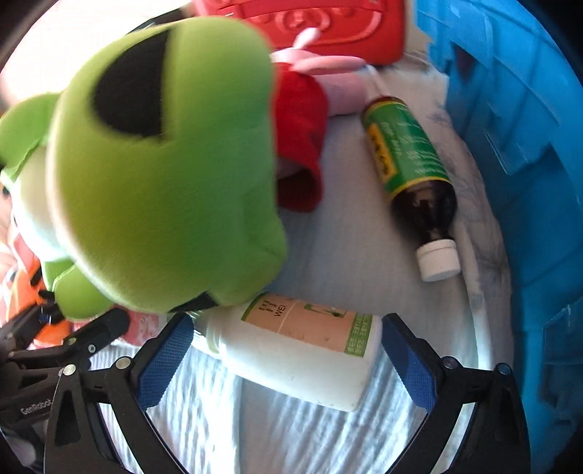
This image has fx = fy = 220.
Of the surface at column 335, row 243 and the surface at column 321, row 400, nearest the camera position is the surface at column 321, row 400.
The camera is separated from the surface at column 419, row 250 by 12.4 cm.
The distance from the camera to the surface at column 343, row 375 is 8.1 cm.
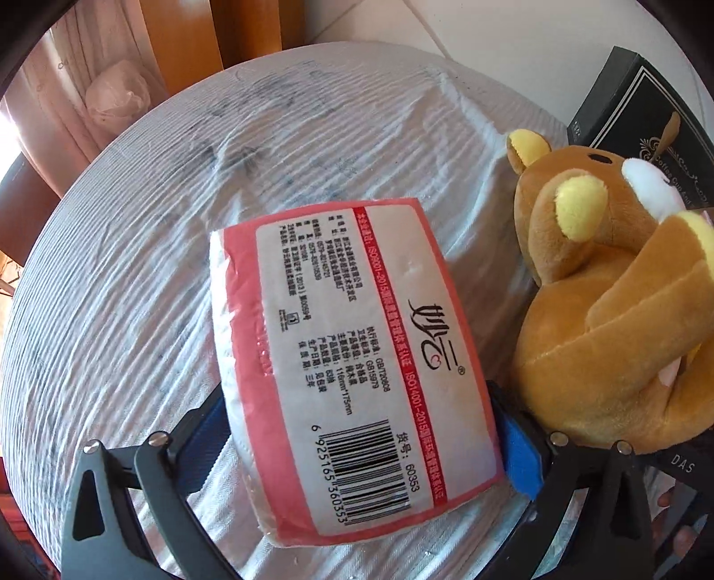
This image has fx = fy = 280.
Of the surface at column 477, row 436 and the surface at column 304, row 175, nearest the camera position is the surface at column 477, row 436.
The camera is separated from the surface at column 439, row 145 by 17.8 cm.
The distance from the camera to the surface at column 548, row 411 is 6.7 cm.
